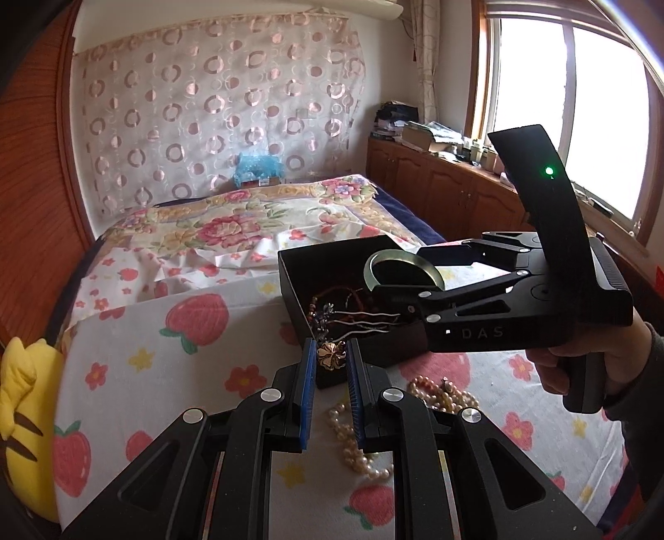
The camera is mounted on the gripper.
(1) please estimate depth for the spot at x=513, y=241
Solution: Approx. 6.3 in.
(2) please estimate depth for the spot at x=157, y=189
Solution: Approx. 60.2 in.
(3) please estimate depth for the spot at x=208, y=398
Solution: Approx. 7.1 in.
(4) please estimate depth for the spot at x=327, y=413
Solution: Approx. 7.2 in.
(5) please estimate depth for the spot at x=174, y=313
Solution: Approx. 9.8 in.
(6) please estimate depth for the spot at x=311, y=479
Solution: Approx. 5.5 in.
